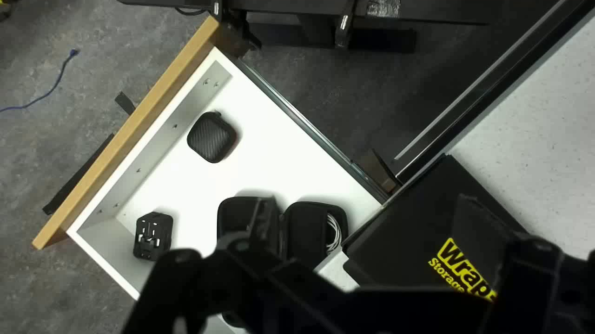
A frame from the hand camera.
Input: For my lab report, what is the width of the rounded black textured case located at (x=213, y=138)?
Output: 7.6 cm.
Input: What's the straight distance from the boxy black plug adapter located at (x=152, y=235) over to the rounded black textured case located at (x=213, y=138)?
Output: 21.6 cm.
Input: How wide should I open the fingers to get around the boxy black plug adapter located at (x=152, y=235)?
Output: 6.5 cm.
